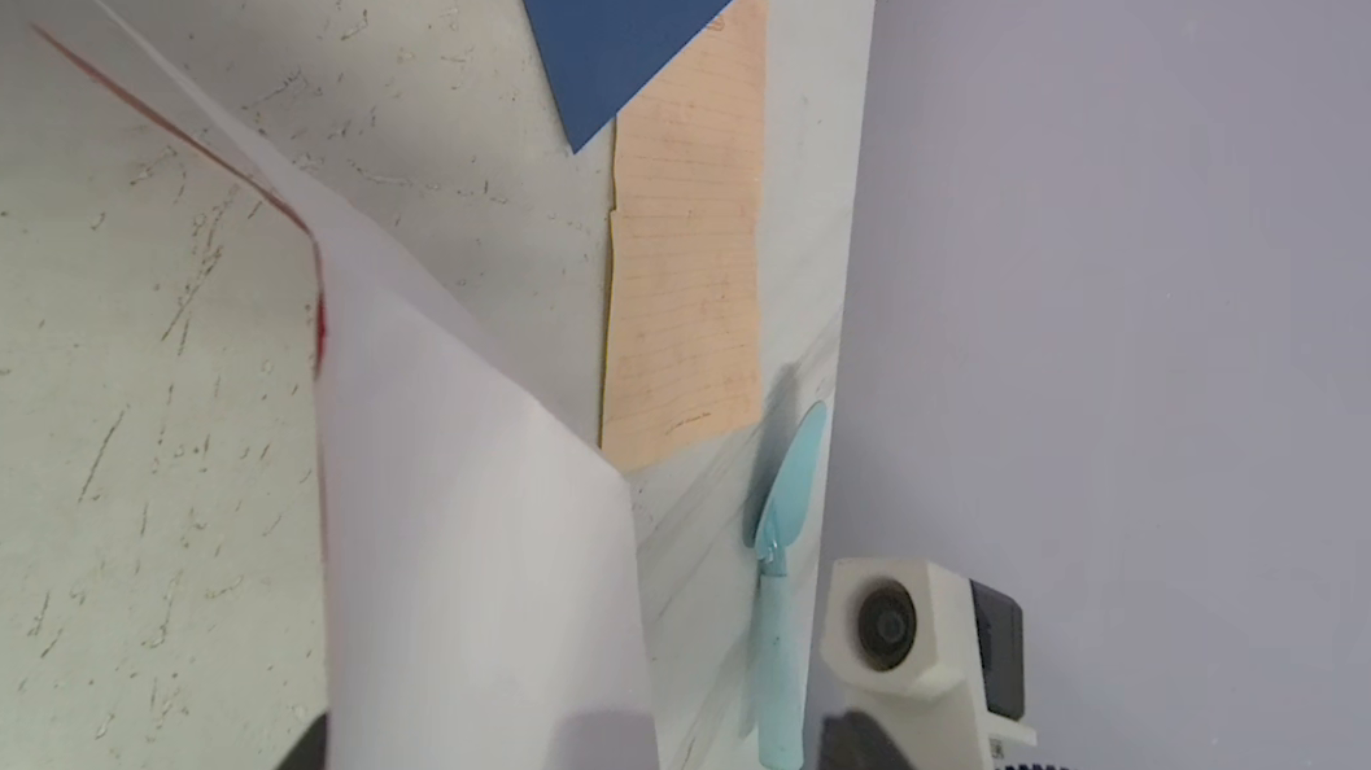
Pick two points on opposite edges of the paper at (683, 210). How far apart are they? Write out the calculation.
True size ≈ 17.7 cm
Edges: (681, 448), (685, 50)
Size in pixels = √((685 - 681)² + (448 - 50)²) = 398 px
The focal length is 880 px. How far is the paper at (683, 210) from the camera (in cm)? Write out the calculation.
Depth = focal length · true size / size in pixels = 880 · 17.7 / 398 = 39.1 cm
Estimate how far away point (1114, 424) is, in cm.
56.4
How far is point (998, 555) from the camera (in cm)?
59.7
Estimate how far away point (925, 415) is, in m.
0.627
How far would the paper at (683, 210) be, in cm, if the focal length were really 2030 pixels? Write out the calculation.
Depth = focal length · true size / size in pixels = 2030 · 17.7 / 398 = 90.3 cm
